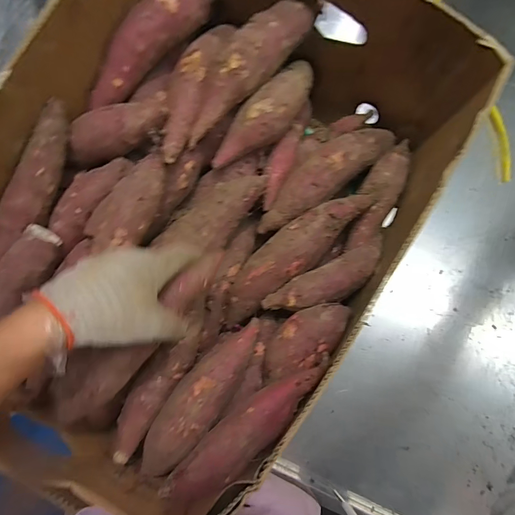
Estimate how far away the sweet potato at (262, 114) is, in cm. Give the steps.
Opposite edges: (309, 63), (212, 168)
Real size ~ 16.2 cm
Size in the image = sqrt((309 - 212)**2 + (168 - 63)**2) = 143 px
Focal length ~ 340 px
Depth = focal length * real size / size in the image = 340 * 16.2 / 143 = 38.5 cm
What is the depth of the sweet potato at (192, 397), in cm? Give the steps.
Opposite edges: (253, 318), (149, 476)
Real size ~ 19.7 cm
Size in the image = sqrt((253 - 149)**2 + (476 - 318)**2) = 189 px
Depth = focal length * real size / size in the image = 340 * 19.7 / 189 = 35.4 cm
